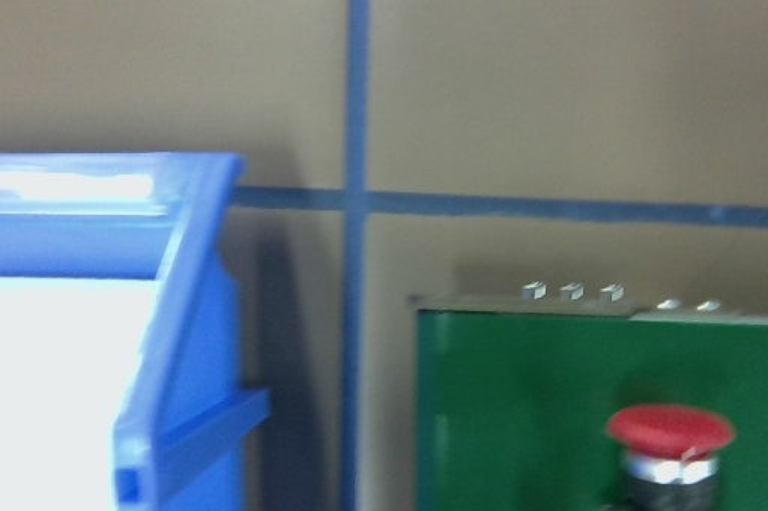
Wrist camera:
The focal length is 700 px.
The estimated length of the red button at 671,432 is 46 millimetres.
